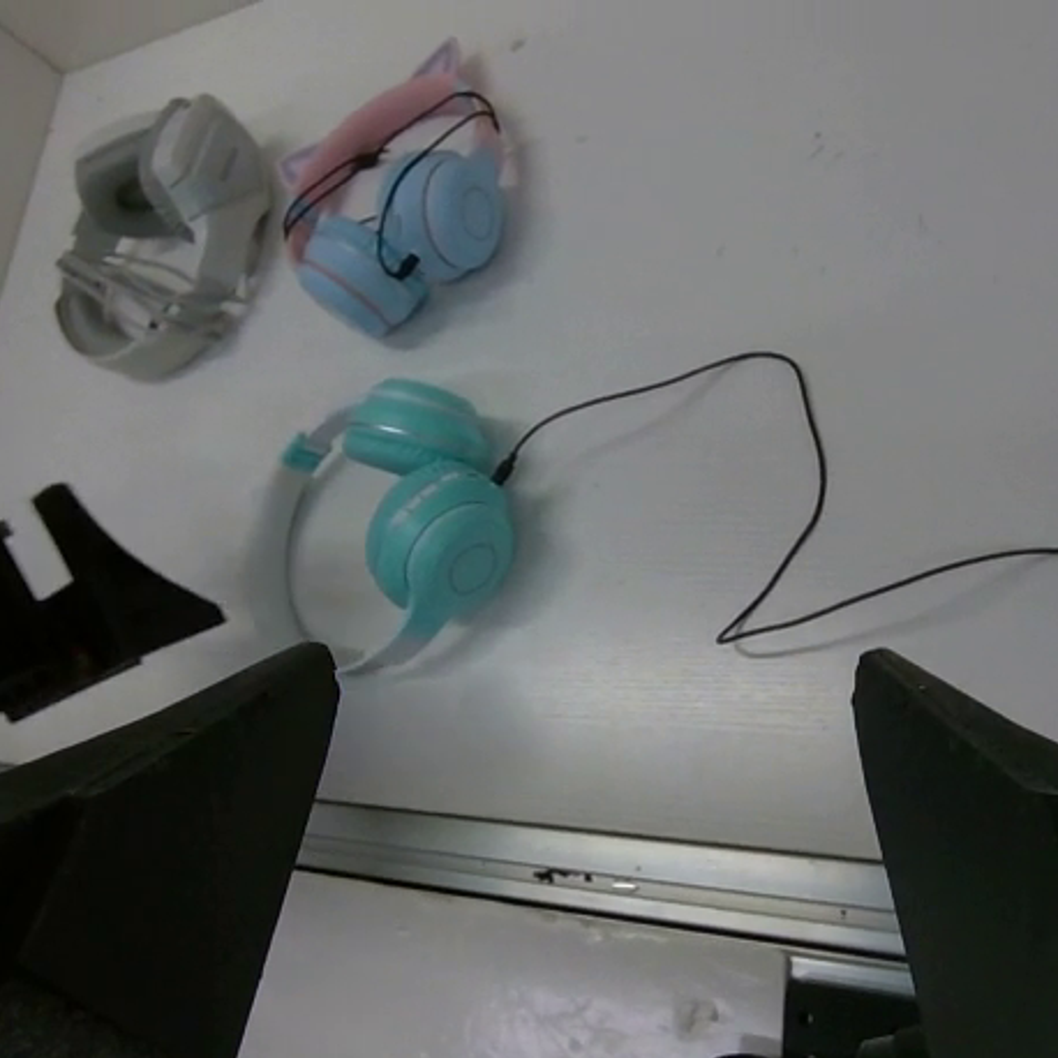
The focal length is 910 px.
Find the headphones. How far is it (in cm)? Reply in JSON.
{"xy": [176, 172], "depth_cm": 65.6}
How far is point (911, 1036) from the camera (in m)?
0.337
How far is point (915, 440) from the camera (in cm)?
46.9
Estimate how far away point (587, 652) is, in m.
0.513
